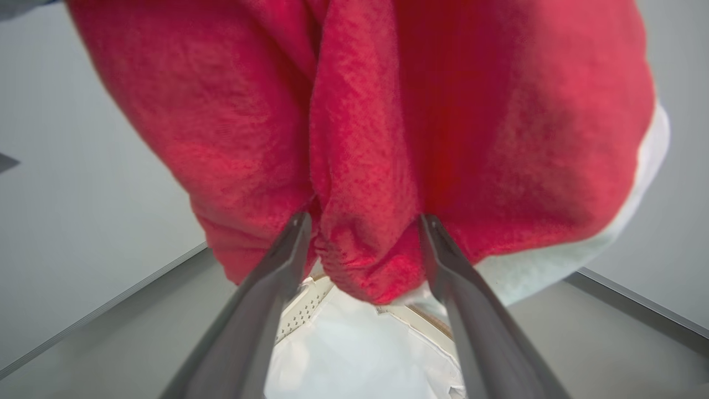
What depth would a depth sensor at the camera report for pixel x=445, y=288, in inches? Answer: 3.2 in
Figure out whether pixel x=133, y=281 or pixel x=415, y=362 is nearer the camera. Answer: pixel x=415, y=362
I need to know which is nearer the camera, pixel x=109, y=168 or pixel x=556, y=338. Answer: pixel x=109, y=168
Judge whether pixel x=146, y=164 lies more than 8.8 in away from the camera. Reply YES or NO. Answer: YES
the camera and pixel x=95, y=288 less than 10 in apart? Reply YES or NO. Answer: NO
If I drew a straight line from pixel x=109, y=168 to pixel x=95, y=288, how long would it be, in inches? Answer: 8.7 in
